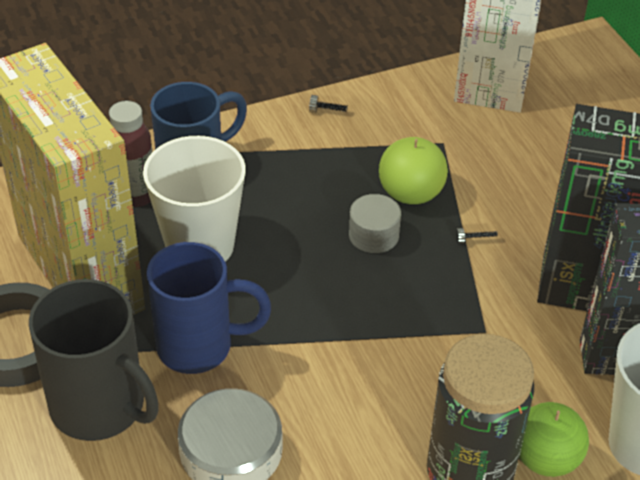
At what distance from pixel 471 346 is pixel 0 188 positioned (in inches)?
21.59

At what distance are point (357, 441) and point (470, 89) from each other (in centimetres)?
45.6

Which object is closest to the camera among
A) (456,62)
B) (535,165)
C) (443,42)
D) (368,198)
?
(368,198)

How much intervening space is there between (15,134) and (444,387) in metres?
0.413

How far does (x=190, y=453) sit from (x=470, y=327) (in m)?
0.292

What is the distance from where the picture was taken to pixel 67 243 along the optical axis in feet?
3.440

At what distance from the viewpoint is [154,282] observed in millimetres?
1080

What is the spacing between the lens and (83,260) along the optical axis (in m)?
1.069

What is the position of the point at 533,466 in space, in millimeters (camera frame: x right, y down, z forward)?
(172, 183, 1021)

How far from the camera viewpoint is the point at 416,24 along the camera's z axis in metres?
2.873

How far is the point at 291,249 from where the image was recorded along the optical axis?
3.979ft

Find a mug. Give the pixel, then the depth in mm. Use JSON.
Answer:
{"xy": [95, 379], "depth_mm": 1002}

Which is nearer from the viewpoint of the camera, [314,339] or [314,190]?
[314,339]

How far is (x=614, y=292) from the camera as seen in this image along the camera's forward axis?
1.037 metres

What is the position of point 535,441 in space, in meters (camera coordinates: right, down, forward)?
(0.172, 0.161, 1.012)

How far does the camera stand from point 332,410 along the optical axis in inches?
42.76

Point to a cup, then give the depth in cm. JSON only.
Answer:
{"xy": [192, 182], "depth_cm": 120.1}

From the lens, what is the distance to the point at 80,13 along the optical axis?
9.446 ft

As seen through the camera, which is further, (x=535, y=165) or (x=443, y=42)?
(x=443, y=42)
